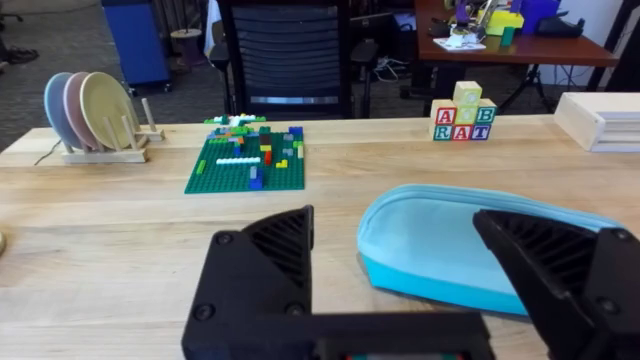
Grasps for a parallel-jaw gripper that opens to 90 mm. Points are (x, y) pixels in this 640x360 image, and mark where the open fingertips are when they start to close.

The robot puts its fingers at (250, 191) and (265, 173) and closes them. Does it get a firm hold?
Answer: Yes

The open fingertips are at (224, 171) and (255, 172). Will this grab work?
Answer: No

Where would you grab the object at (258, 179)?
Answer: [[243, 182], [271, 181]]

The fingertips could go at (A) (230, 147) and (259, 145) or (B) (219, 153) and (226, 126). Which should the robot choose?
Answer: B

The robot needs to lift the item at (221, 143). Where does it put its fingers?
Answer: [[215, 148], [274, 144]]

